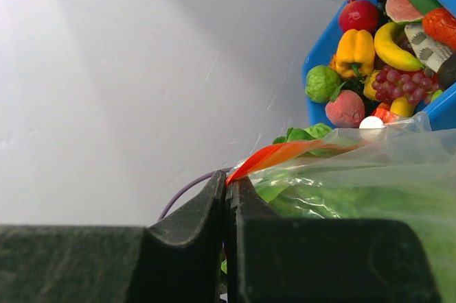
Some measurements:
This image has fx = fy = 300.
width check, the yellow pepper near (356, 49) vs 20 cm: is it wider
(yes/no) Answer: no
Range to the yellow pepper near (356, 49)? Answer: Depth: 53.9 cm.
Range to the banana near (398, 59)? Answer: Somewhere near 48.6 cm.
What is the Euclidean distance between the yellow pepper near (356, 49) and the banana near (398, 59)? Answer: approx 8.0 cm
